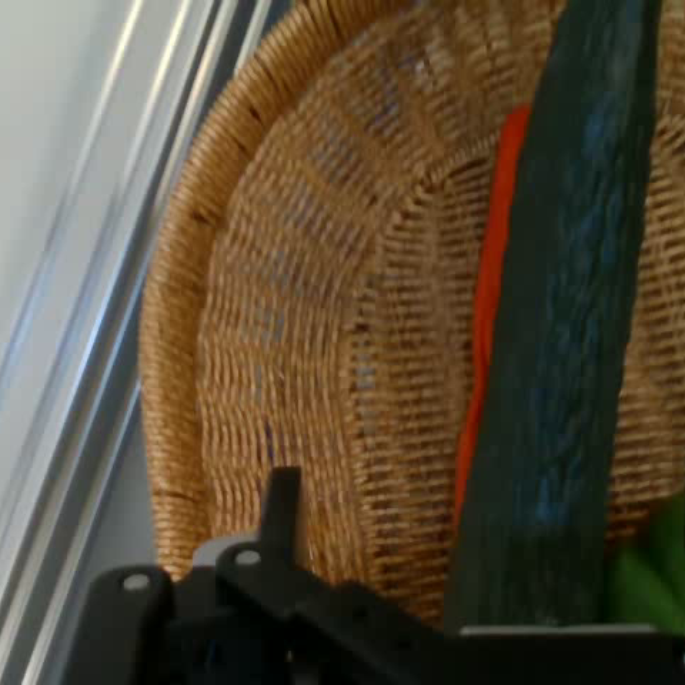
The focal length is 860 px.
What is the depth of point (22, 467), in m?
0.420
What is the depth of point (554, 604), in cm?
21.7
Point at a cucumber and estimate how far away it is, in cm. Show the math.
Pixel: (571, 328)
Endpoints: (500, 305), (630, 325)
Span in the image = √((630 − 500)² + (325 − 305)²) = 132 px
True span ≈ 3.4 cm
Distance from the camera = focal length × true span ÷ span in the image = 860 × 3.4 ÷ 132 = 22.2 cm
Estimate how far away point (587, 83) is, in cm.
23.2
